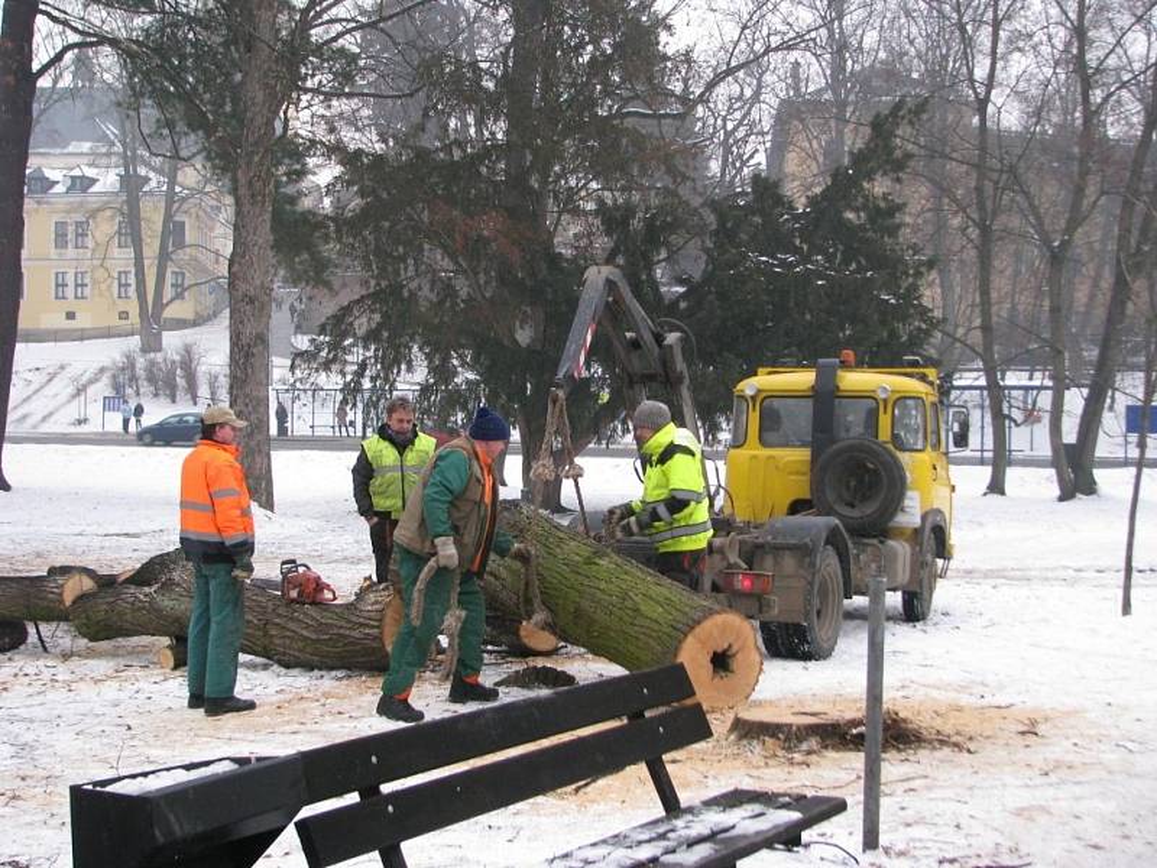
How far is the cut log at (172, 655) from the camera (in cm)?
1010.2
